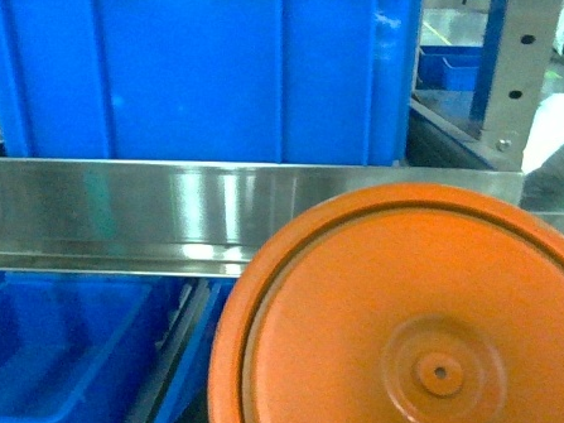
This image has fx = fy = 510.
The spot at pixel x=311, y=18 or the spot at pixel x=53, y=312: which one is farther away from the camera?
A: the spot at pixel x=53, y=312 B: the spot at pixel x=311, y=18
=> A: the spot at pixel x=53, y=312
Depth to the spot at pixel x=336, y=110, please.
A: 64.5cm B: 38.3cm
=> B: 38.3cm
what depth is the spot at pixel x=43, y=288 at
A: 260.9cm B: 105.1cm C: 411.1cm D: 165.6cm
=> B: 105.1cm
